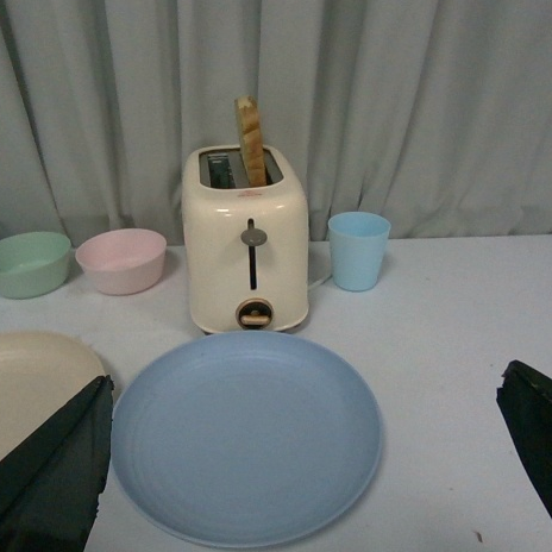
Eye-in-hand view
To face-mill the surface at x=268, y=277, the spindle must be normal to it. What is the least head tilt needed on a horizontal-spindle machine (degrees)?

2 deg.

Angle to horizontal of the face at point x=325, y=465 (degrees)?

1 deg.

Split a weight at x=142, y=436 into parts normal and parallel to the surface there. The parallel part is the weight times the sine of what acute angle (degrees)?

21 deg.

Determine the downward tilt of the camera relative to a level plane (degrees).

31 deg.

